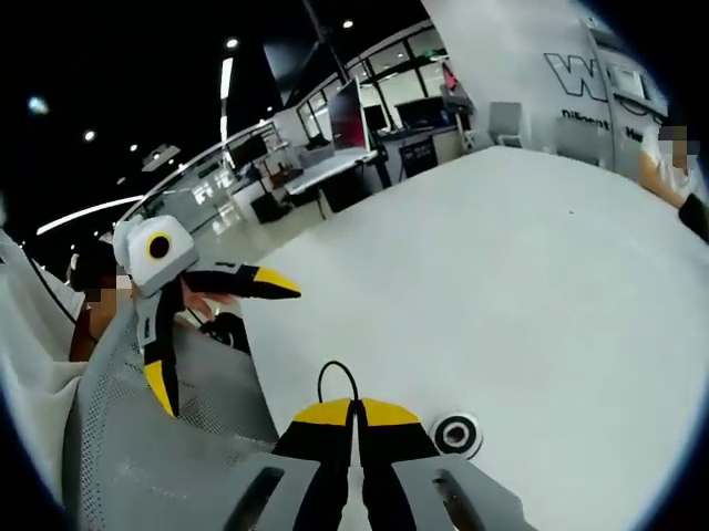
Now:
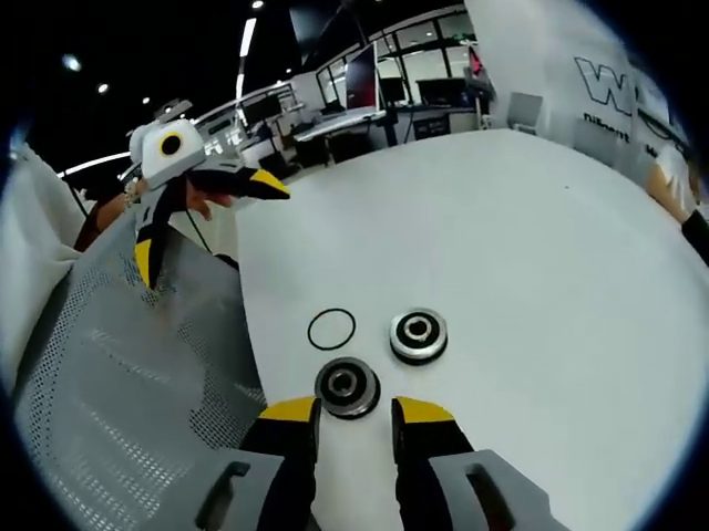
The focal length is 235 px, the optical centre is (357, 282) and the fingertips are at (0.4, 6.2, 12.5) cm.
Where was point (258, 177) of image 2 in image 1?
[262, 277]
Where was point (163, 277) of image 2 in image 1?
[182, 391]
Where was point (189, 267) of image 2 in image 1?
[202, 361]
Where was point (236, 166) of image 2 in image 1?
[234, 265]
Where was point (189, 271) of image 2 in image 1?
[203, 366]
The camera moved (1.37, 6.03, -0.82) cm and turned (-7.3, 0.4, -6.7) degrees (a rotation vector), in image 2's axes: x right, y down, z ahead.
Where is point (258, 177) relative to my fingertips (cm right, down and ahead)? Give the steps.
In image 1: (262, 277)
Lens distortion: too large to triangulate
Estimated depth ≈ 20.9 cm
Right of the camera ≈ -10.1 cm
Down from the camera ≈ -10.8 cm
From the fingertips = (right, down, depth) − fingertips = (-10.1, -10.8, 20.9) − (0.4, 6.2, 12.5) = (-10.5, -17.0, 8.4) cm
Between the fingers? no
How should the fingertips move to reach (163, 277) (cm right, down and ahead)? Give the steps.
In image 1: (182, 391)
Lens distortion: too large to triangulate
Estimated depth ≈ 18.5 cm
Right of the camera ≈ -20.4 cm
Down from the camera ≈ -0.6 cm
From the fingertips = (right, down, depth) − fingertips = (-20.4, -0.6, 18.5) − (0.4, 6.2, 12.5) = (-20.8, -6.8, 6.0) cm
Between the fingers? no
